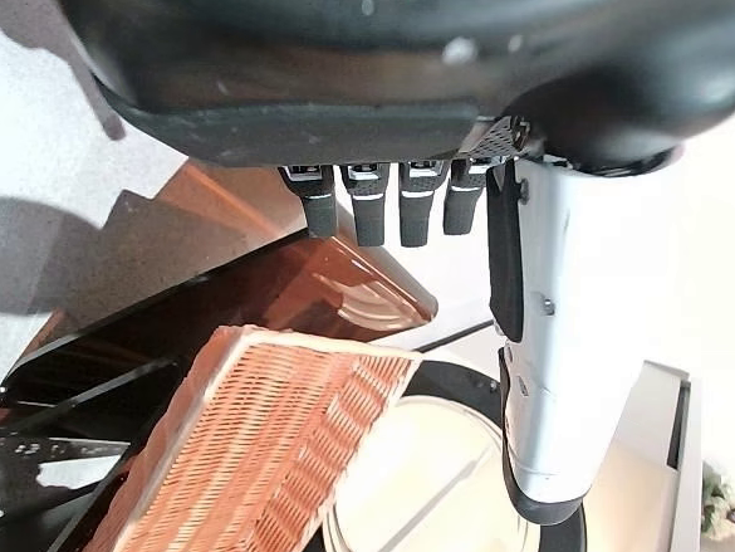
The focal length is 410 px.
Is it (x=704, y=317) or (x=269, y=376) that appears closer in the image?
(x=269, y=376)

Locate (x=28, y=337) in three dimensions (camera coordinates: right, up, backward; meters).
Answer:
(-0.361, -0.066, -0.455)

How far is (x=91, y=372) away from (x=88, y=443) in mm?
79

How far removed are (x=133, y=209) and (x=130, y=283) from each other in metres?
0.091

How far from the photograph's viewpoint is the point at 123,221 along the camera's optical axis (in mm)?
477

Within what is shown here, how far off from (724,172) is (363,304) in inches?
32.55

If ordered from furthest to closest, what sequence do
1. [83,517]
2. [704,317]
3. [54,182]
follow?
[704,317], [54,182], [83,517]

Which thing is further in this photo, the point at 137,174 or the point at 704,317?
the point at 704,317

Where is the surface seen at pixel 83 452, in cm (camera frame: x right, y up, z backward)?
(-33.1, -20.6, -49.7)

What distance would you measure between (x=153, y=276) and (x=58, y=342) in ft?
0.408

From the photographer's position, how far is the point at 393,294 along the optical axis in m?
0.441

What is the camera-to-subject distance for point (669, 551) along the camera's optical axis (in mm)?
553

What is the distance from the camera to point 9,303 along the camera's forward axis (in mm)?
433

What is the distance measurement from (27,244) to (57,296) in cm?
6.3

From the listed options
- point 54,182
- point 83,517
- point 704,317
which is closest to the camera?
point 83,517

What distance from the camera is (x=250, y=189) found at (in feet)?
1.869

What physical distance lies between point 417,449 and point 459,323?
0.662 metres

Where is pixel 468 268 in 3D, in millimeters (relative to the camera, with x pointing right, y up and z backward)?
(273, 20, -1063)

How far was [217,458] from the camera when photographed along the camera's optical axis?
35.8cm

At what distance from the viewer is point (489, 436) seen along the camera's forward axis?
1.633 feet

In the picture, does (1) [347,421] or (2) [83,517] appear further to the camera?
(1) [347,421]

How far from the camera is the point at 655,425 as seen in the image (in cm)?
82.5

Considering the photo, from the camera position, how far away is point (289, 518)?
44.3 centimetres
